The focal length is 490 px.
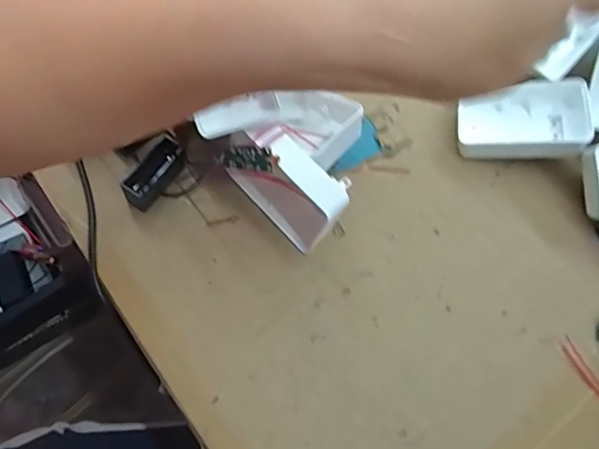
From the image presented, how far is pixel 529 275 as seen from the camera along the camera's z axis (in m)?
0.359

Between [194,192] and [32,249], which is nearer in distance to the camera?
[194,192]

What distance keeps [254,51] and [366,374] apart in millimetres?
226

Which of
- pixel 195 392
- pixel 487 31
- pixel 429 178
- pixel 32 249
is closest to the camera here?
pixel 487 31

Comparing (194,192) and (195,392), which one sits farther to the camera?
(194,192)

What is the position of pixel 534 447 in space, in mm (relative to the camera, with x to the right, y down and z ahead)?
(146, 139, 317)

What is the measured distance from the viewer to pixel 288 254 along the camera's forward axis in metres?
0.346

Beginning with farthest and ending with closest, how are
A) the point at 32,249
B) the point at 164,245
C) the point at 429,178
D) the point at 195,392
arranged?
1. the point at 32,249
2. the point at 429,178
3. the point at 164,245
4. the point at 195,392

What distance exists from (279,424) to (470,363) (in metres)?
0.134

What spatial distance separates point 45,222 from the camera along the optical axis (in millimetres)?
501

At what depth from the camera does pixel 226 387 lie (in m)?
0.308

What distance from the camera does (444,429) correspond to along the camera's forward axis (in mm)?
316

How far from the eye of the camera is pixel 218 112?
0.326m

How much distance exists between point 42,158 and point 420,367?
0.258 meters

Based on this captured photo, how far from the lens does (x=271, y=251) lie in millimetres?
346

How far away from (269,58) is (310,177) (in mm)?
146

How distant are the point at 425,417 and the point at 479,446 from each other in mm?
36

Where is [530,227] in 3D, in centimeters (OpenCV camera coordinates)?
(17.1, 0.2, 37.2)

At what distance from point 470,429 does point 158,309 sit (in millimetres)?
214

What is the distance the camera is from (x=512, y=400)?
32.7 centimetres

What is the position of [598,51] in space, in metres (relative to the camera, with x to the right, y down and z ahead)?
(0.220, -0.128, 0.367)

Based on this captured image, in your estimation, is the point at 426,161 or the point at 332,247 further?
the point at 426,161

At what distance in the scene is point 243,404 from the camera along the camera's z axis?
0.305 meters
